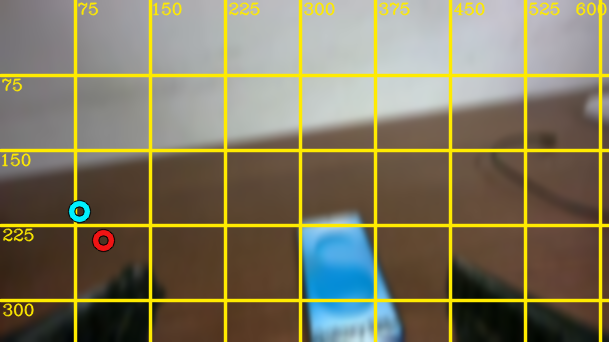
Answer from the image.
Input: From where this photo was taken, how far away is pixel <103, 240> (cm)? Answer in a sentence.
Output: The camera is 40 cm from pixel <103, 240>.
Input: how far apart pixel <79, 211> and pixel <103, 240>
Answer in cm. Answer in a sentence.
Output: They're about 11 cm apart.
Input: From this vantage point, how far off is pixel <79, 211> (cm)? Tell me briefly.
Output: Roughly 47 cm.
